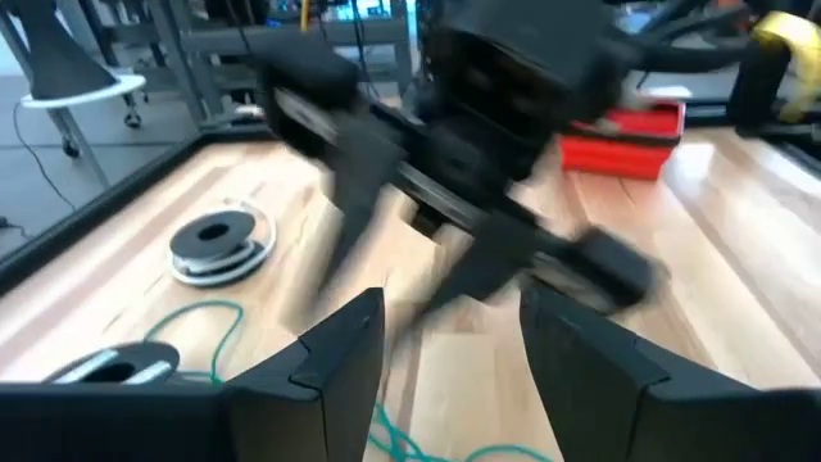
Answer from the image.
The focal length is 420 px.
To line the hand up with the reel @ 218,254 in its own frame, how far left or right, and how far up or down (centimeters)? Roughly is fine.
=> left 16 cm, then down 7 cm
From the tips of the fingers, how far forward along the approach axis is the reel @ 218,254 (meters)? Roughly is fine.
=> roughly 0.20 m
